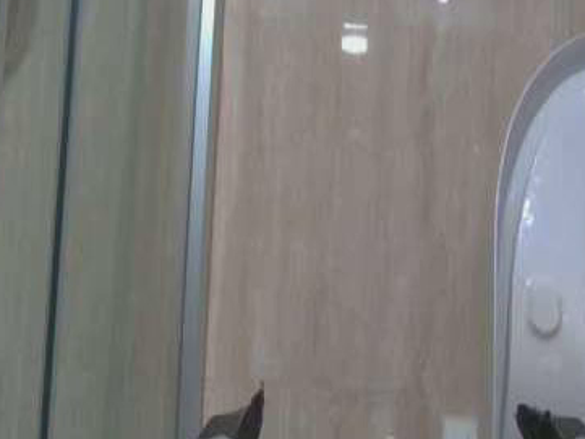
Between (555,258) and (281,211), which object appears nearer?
(555,258)

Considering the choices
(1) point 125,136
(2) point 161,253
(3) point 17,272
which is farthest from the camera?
(2) point 161,253

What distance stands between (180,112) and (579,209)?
0.58m

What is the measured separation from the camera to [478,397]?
0.80 meters

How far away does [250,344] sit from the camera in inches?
33.10

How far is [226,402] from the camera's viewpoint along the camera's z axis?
83.0 centimetres

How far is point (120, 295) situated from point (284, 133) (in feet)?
1.12

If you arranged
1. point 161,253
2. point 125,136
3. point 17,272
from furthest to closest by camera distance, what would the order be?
point 161,253 > point 125,136 > point 17,272

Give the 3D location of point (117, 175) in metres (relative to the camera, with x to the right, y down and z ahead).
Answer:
(-0.199, -0.037, 0.639)

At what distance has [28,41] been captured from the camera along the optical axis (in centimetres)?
49.3

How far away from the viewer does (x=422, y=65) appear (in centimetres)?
87.7

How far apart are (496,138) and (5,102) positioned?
690 mm

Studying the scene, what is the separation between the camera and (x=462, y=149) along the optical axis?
855 mm

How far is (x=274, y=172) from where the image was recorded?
88.1 centimetres

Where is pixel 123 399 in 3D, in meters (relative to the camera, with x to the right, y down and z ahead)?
(-0.210, 0.170, 0.686)

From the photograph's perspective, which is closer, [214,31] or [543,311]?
[543,311]

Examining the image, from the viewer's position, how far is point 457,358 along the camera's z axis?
814 mm

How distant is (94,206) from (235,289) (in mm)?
315

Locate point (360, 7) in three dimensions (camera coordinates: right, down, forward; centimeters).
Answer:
(11.6, -27.2, 89.8)

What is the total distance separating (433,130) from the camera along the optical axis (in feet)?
2.83

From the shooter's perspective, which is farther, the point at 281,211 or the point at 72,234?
the point at 281,211

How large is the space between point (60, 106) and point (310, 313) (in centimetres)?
45.2

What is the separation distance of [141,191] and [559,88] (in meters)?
0.53
